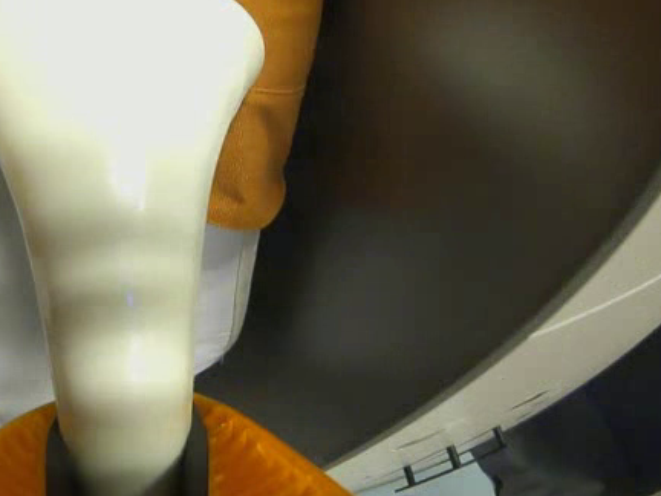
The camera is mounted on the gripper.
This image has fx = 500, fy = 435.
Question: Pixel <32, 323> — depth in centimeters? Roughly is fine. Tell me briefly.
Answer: 21 cm, roughly.

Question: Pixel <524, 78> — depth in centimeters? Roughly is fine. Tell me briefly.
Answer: 12 cm, roughly.

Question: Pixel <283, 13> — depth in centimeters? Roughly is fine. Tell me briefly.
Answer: 17 cm, roughly.

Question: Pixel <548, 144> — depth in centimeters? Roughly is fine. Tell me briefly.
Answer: 12 cm, roughly.

